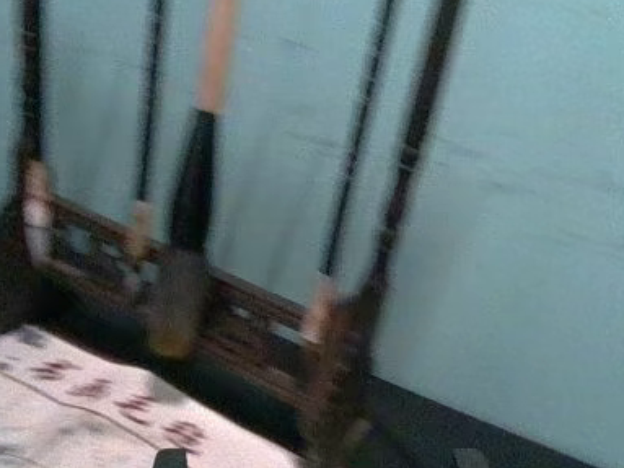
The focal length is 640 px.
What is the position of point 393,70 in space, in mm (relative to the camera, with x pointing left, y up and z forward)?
(-51, 103, 413)

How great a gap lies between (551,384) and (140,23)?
1.282 ft

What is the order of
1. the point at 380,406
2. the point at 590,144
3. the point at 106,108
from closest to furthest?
1. the point at 590,144
2. the point at 380,406
3. the point at 106,108

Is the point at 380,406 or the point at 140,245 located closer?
the point at 140,245

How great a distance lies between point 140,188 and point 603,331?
0.963 ft

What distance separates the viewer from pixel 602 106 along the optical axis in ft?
1.221

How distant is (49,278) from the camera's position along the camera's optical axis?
44.6cm

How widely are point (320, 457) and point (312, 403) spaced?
2.8cm

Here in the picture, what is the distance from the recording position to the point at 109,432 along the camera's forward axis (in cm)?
36.5

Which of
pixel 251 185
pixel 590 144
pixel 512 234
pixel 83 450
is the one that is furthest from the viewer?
pixel 251 185

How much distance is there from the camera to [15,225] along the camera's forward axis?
1.353 ft

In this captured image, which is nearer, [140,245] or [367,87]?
[367,87]

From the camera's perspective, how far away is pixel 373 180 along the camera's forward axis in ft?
1.440

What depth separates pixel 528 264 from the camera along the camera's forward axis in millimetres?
410

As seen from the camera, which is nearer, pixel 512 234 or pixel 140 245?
pixel 140 245

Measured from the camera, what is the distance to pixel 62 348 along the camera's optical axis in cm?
43.9

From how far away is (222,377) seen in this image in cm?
43.7

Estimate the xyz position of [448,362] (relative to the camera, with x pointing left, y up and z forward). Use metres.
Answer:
(-0.095, -0.090, 0.448)

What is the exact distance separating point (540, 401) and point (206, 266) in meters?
0.246

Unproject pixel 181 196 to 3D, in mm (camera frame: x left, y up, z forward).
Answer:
(66, 19, 323)

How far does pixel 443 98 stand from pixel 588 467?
258 mm

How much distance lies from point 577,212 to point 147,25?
0.331m

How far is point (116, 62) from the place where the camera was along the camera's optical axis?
19.88 inches
